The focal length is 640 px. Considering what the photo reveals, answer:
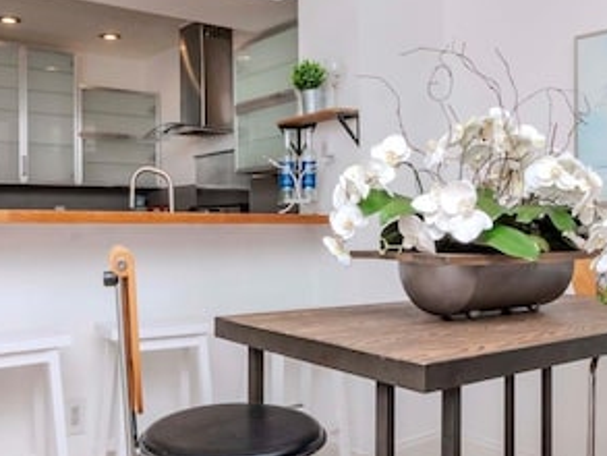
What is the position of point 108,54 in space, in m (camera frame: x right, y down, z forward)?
(-1.72, -1.51, 5.43)

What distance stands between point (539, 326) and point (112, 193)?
4467 mm

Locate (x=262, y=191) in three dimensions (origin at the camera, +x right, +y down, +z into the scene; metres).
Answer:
(-0.29, -0.24, 4.18)

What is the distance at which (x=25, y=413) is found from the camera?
7.26 ft

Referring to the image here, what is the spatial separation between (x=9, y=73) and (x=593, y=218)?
4447mm

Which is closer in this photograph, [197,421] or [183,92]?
[197,421]

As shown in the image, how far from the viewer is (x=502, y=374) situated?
3.55 ft

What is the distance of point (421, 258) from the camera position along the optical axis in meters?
1.32

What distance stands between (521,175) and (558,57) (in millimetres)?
1741

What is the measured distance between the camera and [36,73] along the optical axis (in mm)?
4811

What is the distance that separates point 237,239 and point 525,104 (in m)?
1.42

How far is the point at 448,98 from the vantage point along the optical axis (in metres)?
3.30

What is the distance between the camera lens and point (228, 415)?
1.28 metres

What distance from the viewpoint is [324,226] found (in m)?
2.90

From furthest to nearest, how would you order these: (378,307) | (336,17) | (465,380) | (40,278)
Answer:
(336,17)
(40,278)
(378,307)
(465,380)

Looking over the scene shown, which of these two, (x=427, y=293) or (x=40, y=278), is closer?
(x=427, y=293)

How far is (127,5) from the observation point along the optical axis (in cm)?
344

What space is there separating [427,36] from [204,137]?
7.60 feet

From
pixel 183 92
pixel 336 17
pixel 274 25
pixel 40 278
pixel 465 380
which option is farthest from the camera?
pixel 183 92

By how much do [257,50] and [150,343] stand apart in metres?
2.32

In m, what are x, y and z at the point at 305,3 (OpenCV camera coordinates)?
(-0.01, -1.14, 3.29)

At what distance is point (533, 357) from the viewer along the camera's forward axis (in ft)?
3.80

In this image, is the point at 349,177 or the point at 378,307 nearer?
the point at 349,177
